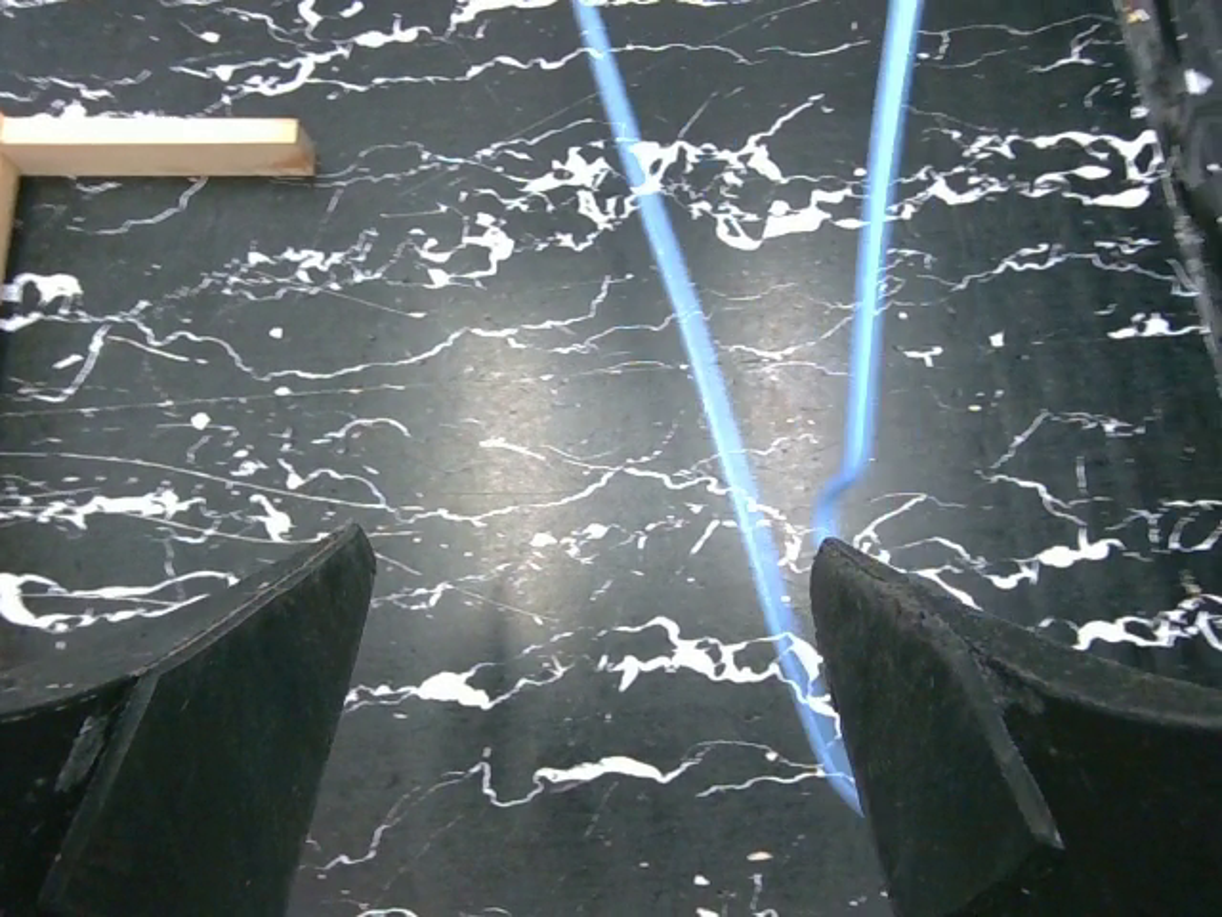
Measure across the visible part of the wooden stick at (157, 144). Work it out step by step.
Physical span ≈ 2.5 cm
Edge pixels: (157, 116), (157, 173)
Span in pixels = 173 − 116 = 57 px
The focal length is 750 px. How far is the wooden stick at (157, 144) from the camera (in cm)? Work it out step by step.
Distance from the camera = focal length × physical span / span in pixels = 750 × 2.5 / 57 = 32.9 cm
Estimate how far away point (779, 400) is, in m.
0.322
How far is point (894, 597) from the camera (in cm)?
10.9
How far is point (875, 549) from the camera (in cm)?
31.0
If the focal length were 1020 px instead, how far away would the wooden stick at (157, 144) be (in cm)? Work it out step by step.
Distance from the camera = focal length × physical span / span in pixels = 1020 × 2.5 / 57 = 44.7 cm
